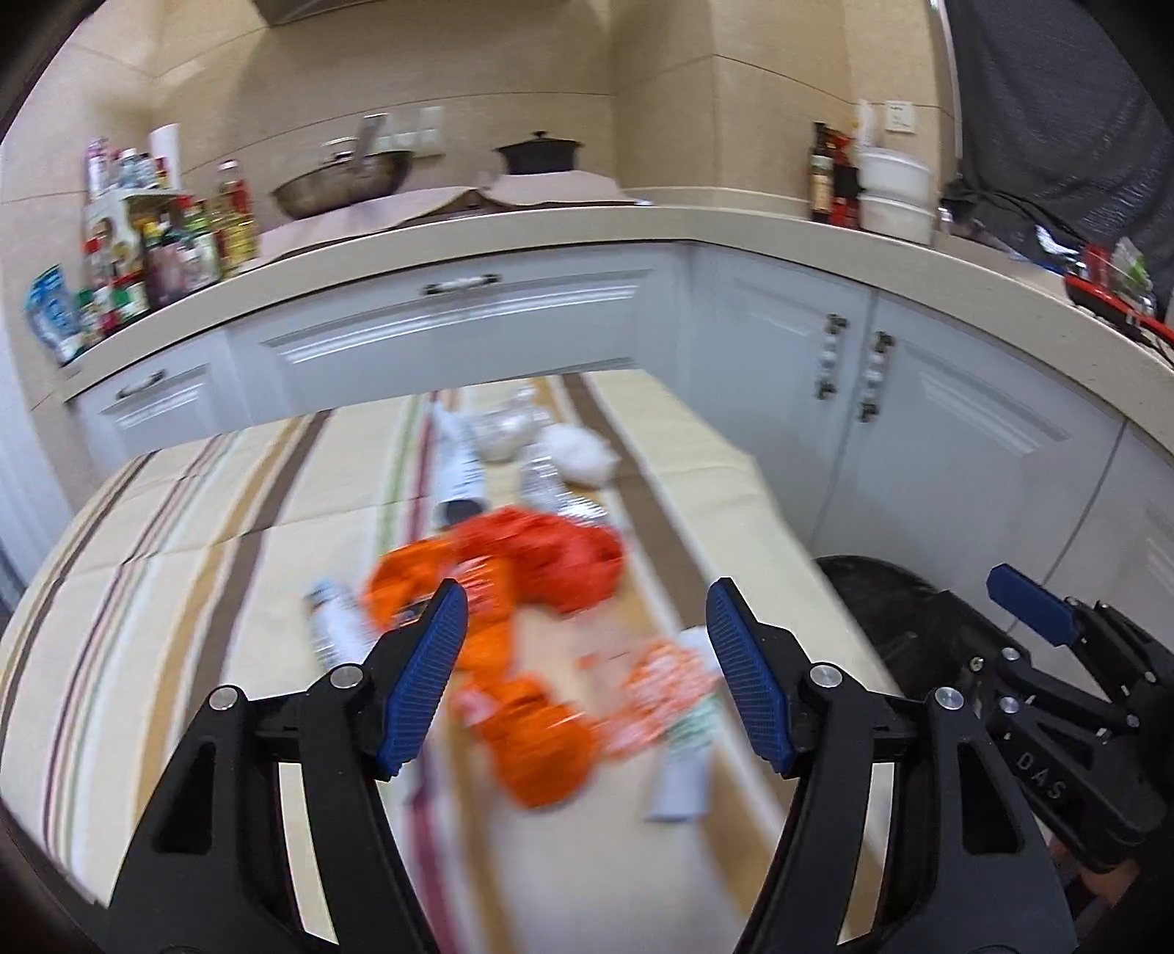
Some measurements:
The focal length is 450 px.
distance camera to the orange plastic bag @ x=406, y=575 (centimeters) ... 19.8
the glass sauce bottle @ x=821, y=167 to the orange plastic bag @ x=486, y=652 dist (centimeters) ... 102.6
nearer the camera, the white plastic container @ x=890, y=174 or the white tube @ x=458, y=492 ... white tube
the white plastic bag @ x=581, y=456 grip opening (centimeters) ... 4.8
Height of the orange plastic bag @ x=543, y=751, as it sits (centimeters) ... 3.5
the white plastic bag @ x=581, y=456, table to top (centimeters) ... 3.6
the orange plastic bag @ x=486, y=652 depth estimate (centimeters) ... 18.1
